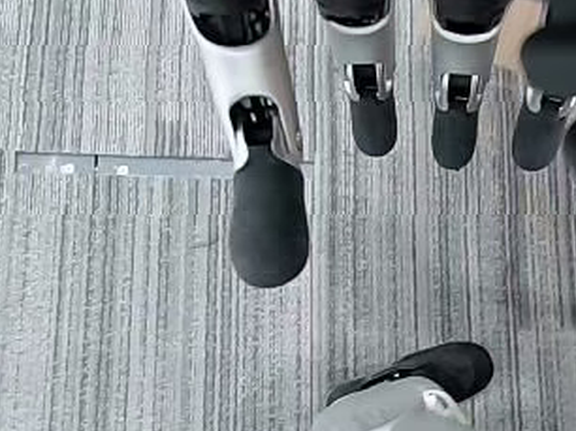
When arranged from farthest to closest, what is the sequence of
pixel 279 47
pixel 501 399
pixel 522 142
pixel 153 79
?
pixel 153 79, pixel 501 399, pixel 522 142, pixel 279 47

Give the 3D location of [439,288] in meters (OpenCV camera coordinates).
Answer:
(0.163, 0.078, 0.617)

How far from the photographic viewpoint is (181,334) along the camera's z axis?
63.6 centimetres

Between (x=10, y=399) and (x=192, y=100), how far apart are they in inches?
14.16

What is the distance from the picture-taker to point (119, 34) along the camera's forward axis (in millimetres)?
735

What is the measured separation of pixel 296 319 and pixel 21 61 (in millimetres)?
410

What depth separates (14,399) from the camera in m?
0.636

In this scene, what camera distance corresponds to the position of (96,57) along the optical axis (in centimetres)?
73.0

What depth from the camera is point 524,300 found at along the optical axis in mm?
605

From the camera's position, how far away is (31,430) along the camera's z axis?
62.5 cm

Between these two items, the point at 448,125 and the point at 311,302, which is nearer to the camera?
the point at 448,125

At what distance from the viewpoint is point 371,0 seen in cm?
13.5

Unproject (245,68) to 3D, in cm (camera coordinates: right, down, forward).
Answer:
(-0.7, -2.9, 12.7)

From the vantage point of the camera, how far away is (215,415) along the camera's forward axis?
0.609m

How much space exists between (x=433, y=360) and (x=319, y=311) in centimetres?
13.3

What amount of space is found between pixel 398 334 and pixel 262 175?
0.511m

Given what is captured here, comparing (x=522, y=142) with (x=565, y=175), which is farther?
(x=565, y=175)

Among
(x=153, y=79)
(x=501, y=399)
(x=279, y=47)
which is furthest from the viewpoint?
(x=153, y=79)

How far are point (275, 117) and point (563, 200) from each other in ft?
1.931

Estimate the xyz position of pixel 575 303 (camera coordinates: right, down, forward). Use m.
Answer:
(0.316, 0.095, 0.599)

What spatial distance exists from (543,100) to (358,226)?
501 mm

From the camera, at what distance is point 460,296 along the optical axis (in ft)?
2.010

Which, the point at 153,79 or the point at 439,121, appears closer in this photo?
the point at 439,121
